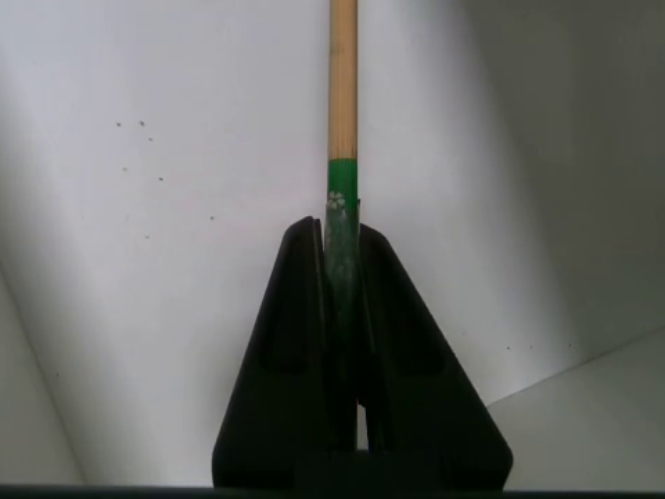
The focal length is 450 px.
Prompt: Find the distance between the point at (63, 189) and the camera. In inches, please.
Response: 7.6

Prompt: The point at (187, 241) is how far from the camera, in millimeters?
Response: 206

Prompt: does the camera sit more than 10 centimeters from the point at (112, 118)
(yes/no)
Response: Yes

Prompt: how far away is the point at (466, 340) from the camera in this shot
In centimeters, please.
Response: 23.5

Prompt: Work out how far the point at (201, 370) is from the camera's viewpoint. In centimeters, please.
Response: 20.7

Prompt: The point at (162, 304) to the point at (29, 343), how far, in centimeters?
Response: 5.8

